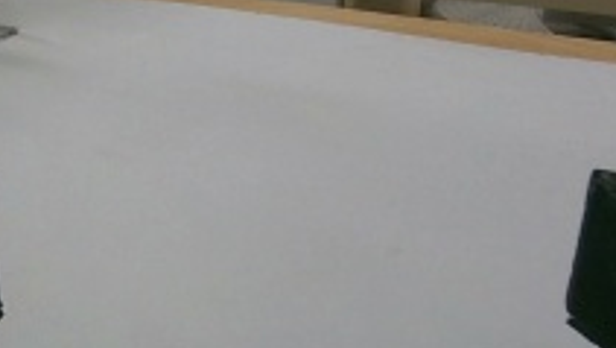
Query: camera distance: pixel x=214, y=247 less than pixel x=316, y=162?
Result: yes
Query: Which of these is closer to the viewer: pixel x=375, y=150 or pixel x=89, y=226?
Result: pixel x=89, y=226
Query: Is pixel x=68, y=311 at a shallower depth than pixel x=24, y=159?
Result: yes
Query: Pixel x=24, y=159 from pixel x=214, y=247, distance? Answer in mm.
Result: 124 millimetres
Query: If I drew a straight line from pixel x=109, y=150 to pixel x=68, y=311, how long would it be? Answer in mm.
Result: 113 millimetres
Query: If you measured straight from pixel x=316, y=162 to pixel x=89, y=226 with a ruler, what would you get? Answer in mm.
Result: 109 millimetres
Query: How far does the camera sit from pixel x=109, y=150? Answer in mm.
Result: 311 millimetres
